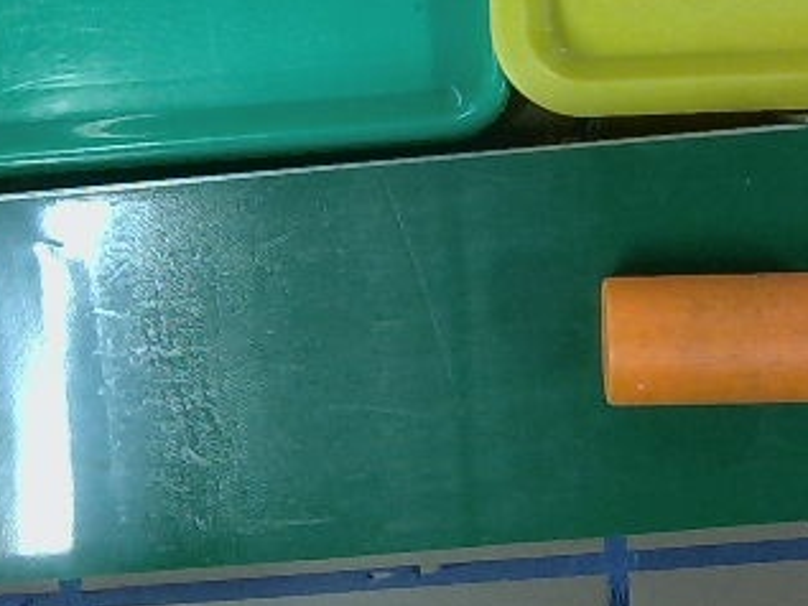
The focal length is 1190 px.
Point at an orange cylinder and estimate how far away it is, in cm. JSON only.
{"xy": [686, 339], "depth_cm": 41.0}
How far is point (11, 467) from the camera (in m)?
0.451
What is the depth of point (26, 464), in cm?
45.0
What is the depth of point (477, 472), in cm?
44.8
